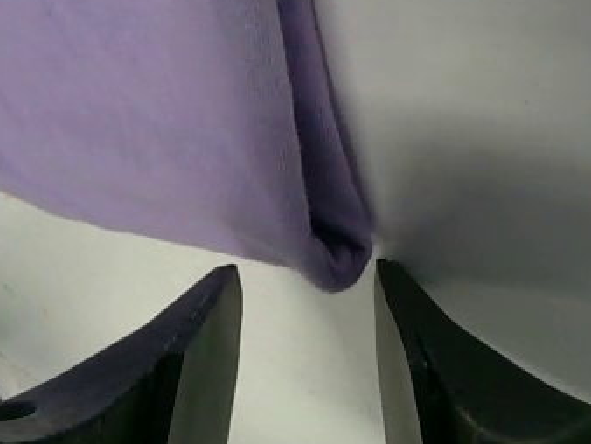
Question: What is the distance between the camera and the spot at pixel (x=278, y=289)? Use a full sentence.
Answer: Measured from the camera, the spot at pixel (x=278, y=289) is 0.183 m away.

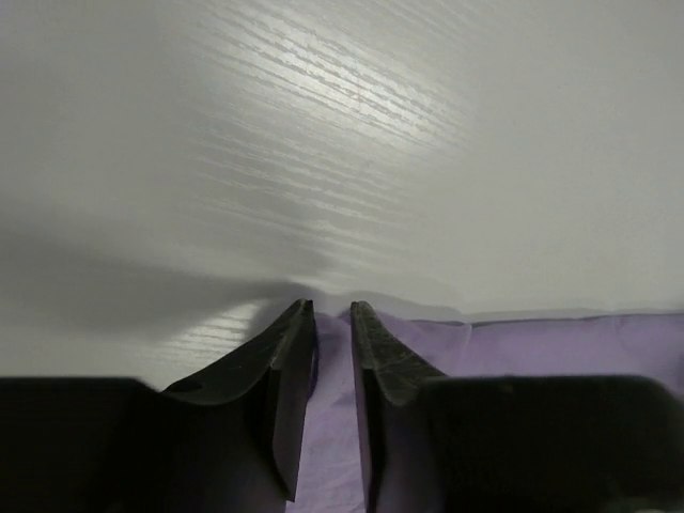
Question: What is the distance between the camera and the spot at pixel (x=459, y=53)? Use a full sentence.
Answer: Measured from the camera, the spot at pixel (x=459, y=53) is 0.152 m away.

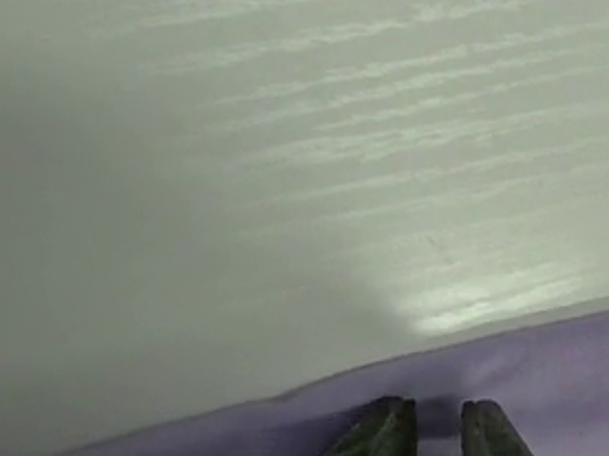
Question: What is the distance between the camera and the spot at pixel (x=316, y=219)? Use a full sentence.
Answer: Measured from the camera, the spot at pixel (x=316, y=219) is 0.134 m away.

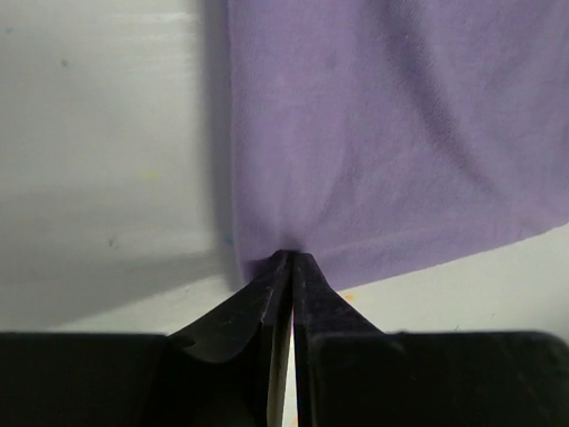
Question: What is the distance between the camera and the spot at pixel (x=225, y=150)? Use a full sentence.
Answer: Measured from the camera, the spot at pixel (x=225, y=150) is 0.127 m away.

